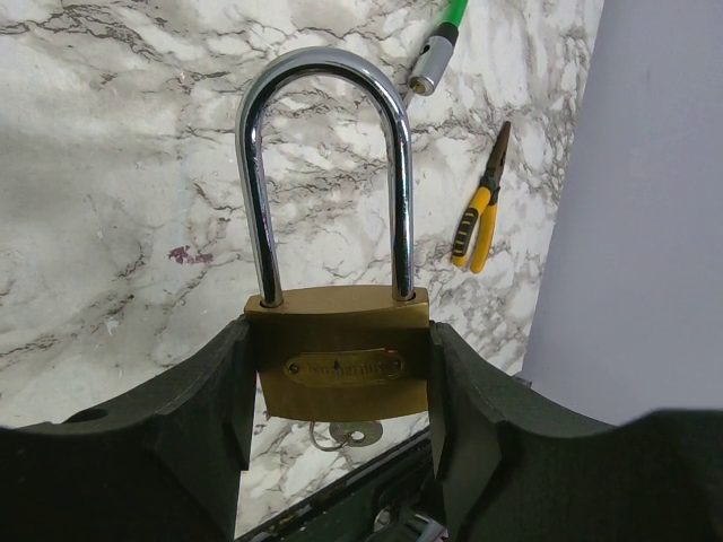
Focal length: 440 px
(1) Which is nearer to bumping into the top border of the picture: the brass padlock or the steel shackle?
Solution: The steel shackle.
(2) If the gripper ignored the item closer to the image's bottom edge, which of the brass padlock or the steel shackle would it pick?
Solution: The steel shackle.
